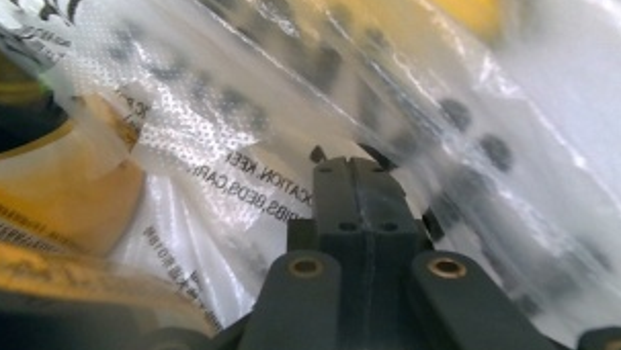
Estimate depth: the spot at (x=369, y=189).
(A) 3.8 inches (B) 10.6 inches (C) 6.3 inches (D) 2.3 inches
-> A
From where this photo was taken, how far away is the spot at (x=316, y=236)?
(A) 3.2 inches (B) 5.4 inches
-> A
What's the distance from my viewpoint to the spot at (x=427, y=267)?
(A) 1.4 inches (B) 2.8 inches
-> B
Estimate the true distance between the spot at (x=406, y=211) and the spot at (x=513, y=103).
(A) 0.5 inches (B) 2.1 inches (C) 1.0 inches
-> B
